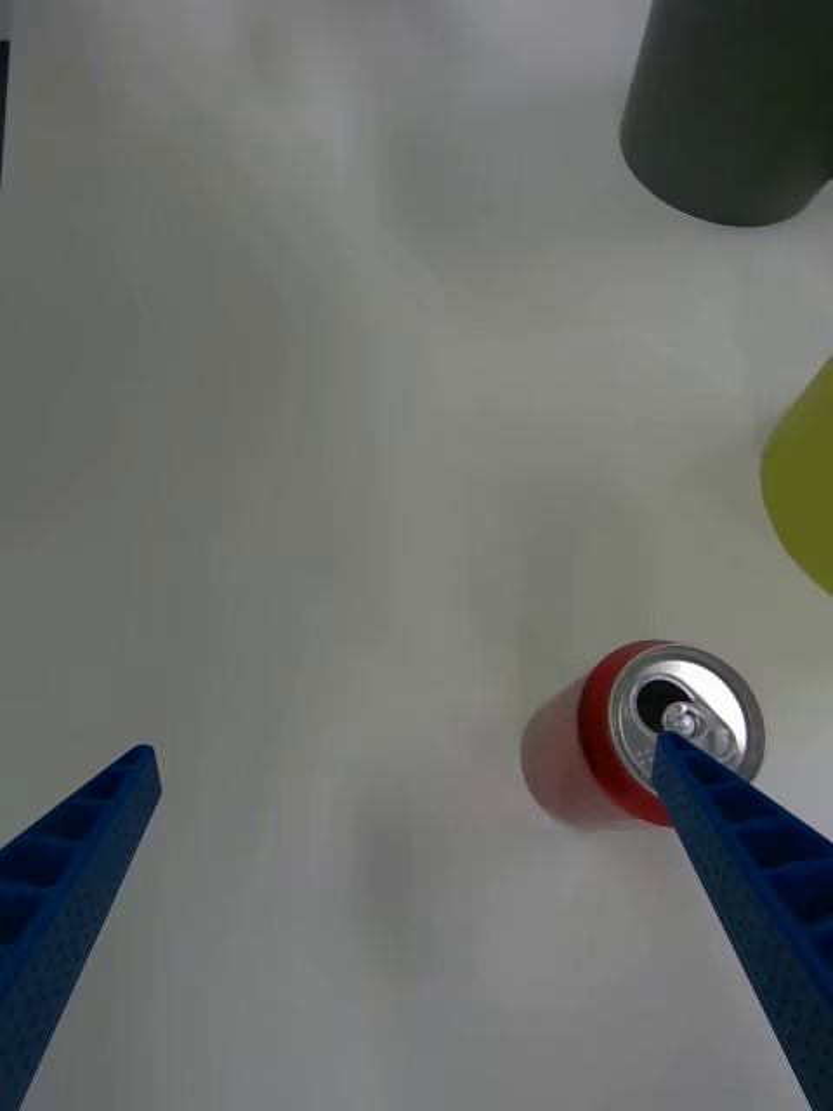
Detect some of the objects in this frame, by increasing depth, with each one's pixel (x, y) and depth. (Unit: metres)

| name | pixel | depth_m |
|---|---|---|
| red soda can | [587, 754] | 0.231 |
| dark green mug | [728, 118] | 0.425 |

